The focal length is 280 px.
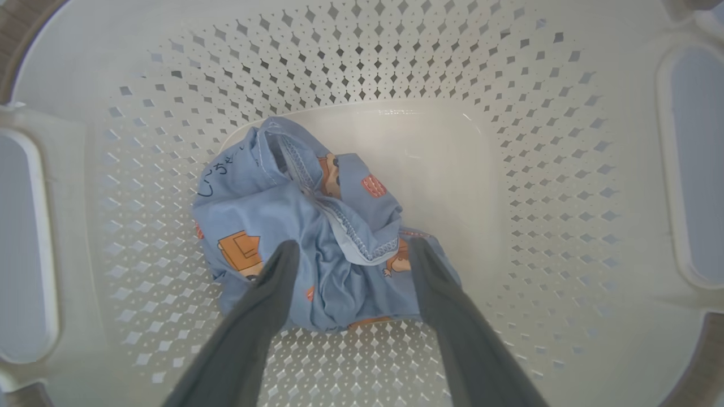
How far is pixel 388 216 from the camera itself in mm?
200

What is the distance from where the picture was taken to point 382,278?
0.191m

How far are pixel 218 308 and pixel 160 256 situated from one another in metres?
0.062

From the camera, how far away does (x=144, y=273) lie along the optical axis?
0.169m

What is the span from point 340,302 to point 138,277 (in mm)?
127

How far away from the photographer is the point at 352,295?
0.188 metres

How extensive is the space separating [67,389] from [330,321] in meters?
0.139

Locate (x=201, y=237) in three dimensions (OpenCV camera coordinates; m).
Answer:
(-0.121, 0.031, 0.204)

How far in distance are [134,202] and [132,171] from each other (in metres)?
0.020

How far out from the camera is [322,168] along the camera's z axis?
0.699 feet

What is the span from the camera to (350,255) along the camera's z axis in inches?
7.24

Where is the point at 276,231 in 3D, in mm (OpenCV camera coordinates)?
(-58, 24, 185)

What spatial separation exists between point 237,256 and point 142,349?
0.242 ft

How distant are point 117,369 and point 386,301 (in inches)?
6.29

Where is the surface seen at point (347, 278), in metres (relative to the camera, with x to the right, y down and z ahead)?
(-0.010, 0.057, 0.189)

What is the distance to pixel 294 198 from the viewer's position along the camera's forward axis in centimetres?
18.8

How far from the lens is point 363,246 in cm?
18.4

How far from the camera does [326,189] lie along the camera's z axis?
0.214m
